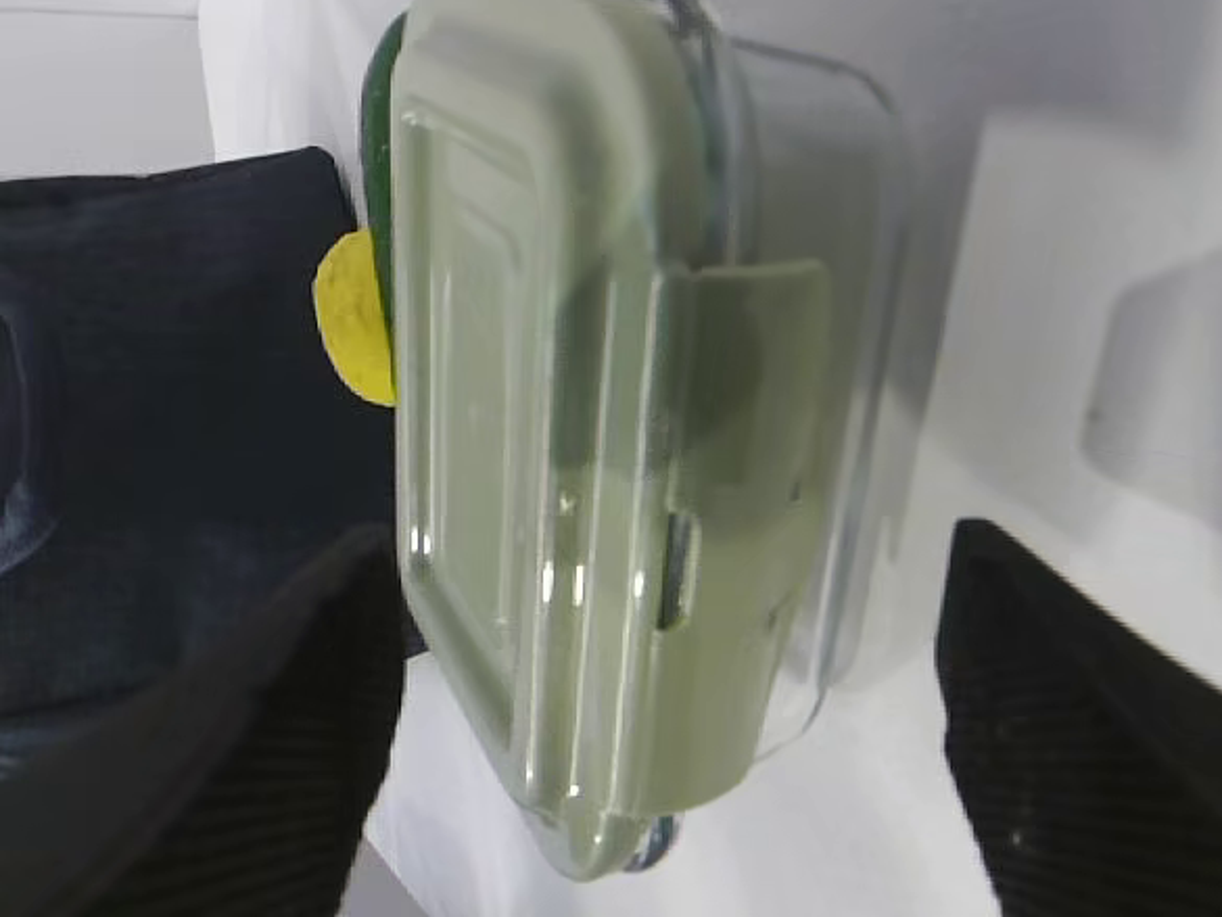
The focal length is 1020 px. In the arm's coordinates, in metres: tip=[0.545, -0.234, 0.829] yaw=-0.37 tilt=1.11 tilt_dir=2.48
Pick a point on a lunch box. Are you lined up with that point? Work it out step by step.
Lunch box: pixel (606, 416)
Going straight down, the gripper lands at: (1014, 521)
Error right in the image ≈ -0.016 m
Error up in the image ≈ 0.019 m
Image right, in the arm's axes = (cos(yaw), sin(yaw)) = (cos(-0.37), sin(-0.37)) = (0.932, -0.362)
Image up, in the arm's axes = (-sin(yaw), cos(yaw)) = (0.362, 0.932)
Move = error right · image right + error up · image up = -0.016 · (0.932, -0.362) + 0.019 · (0.362, 0.932) = (-0.008, 0.024) m
Target = tip + move = (0.545, -0.234) + (-0.008, 0.024) = (0.537, -0.210) m
Length of the move = √((-0.008)² + 0.024²) = 0.025 m
Lined up (within 0.02 m)? 0.025 ≥ 0.02, so no
